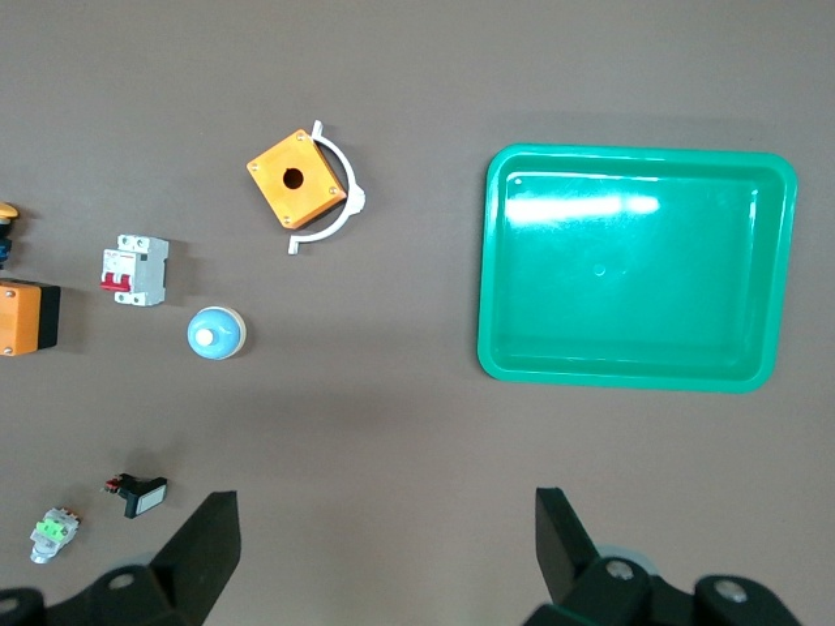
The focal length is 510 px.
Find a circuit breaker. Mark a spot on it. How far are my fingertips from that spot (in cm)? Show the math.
Where the fingertips would meet: at (387, 498), depth ≈ 16.4 cm
Circuit breaker: at (135, 266), depth ≈ 54.3 cm
Forward = object depth - fingertip depth = 54.3 - 16.4 = 37.9 cm
Right of the fingertips ≈ -29.8 cm
Down from the fingertips ≈ -11.2 cm
Distance = sqrt(forward^2 + right^2 + down^2) = sqrt(37.9^2 + (-29.8)^2 + (-11.2)^2) = 49.5 cm
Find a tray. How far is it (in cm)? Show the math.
Position in the image: (636, 261)
Edge pixels: (483, 259), (785, 275)
Size in the image = sqrt((785 - 483)^2 + (275 - 259)^2) = 302 px
Real size ≈ 33.3 cm
Depth = focal length * real size / size in the image = 510 * 33.3 / 302 = 56.2 cm
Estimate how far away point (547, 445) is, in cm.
60.9
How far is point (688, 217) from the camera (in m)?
0.569
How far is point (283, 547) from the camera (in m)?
0.641
